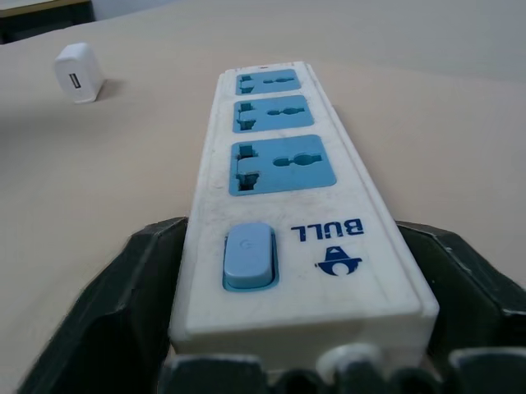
Trimming a strip off just one side edge, which side, right or left, would you crop to cut out the blue switch but keep the white charger?
A) right
B) left
A
To get the white charger sharp after focusing on the blue switch, would the focus have to move farther out?
A) no
B) yes
B
Which side of the blue switch, left or right as the camera sees it, would you poke so that it slides closer to the white charger?
A) left
B) right
B
If a lamp at the camera lit two equally pale objects, which would get more light, the blue switch or the white charger?
A) the blue switch
B) the white charger
A
